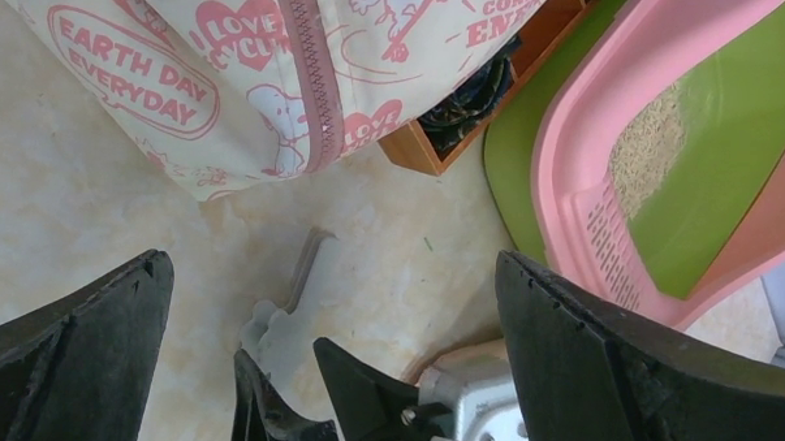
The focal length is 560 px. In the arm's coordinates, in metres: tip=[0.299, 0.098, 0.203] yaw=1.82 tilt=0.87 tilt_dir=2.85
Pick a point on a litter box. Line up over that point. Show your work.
Litter box: pixel (711, 33)
Where the gripper would land: (151, 180)
Gap right in the image ≈ 0.320 m
Gap up in the image ≈ 0.088 m
Image right, in the arm's axes = (cos(yaw), sin(yaw)) = (cos(1.82), sin(1.82)) = (-0.247, 0.969)
Image up, in the arm's axes = (-sin(yaw), cos(yaw)) = (-0.969, -0.247)
Move = gap right × image right + gap up × image up = 0.320 × (-0.247, 0.969) + 0.088 × (-0.969, -0.247) = (-0.164, 0.288) m
Target = tip + move = (0.299, 0.098) + (-0.164, 0.288) = (0.135, 0.386) m
Distance to move = √((-0.164)² + 0.288²) = 0.331 m
Lined up before moving (within 0.02 m)? 0.331 ≥ 0.02, so no
